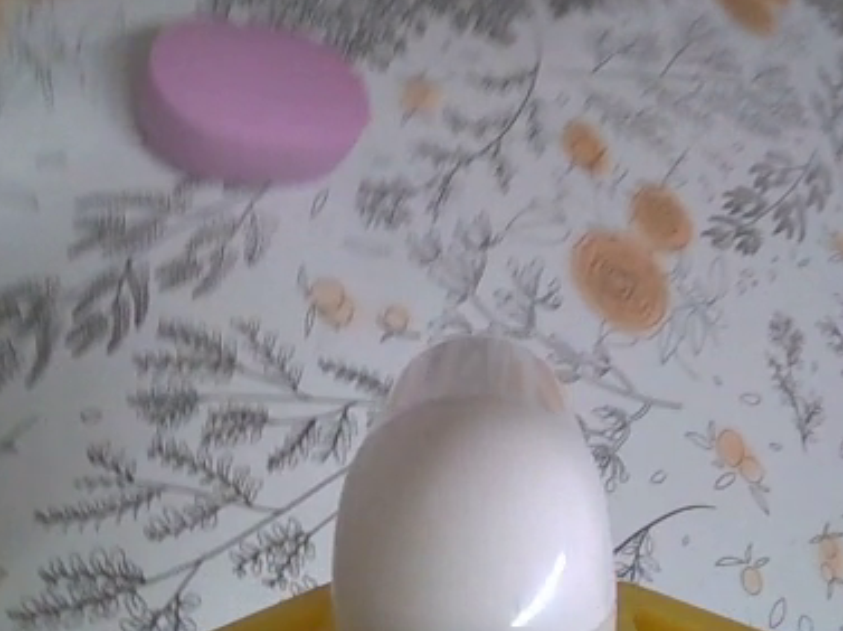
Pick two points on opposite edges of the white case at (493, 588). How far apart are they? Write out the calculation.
Actual size ≈ 2.0 cm
Edge pixels: (334, 588), (616, 588)
Apparent size = 616 - 334 = 282 px
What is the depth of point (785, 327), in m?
0.327
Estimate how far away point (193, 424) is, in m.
0.201
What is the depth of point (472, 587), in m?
0.056
